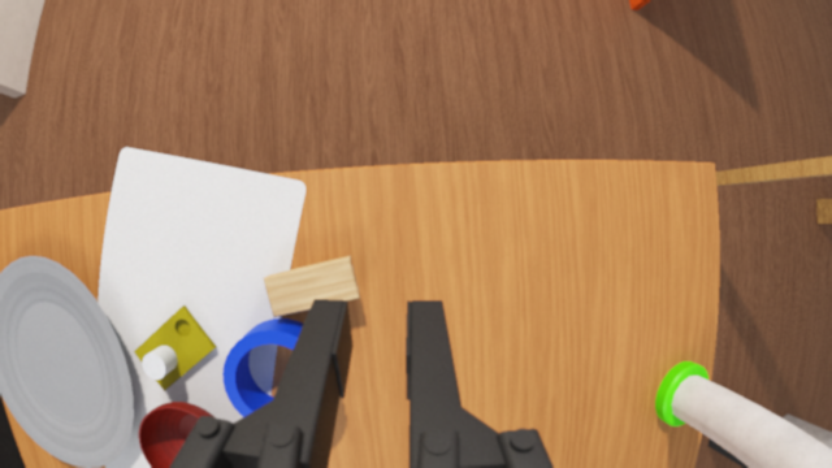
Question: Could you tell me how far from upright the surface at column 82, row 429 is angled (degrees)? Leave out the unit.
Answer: 74

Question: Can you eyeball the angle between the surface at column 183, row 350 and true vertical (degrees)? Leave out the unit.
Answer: 90

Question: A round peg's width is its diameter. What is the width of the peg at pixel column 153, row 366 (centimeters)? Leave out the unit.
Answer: 2.7

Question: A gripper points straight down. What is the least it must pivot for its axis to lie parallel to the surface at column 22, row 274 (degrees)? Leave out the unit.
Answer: 71

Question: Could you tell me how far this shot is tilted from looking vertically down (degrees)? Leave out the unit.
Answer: 7

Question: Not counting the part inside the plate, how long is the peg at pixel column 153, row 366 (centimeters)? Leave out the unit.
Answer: 2.9

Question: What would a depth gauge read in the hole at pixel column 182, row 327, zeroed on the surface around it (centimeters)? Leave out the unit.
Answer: 0.6

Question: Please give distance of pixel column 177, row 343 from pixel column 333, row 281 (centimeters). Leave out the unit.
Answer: 18.5

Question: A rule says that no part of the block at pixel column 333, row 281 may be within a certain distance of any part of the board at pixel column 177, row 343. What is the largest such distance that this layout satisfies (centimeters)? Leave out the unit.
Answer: 8.0

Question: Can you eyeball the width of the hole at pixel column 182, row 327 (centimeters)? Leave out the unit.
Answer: 1.9

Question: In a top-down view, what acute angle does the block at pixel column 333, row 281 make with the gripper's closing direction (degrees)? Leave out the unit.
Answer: 13

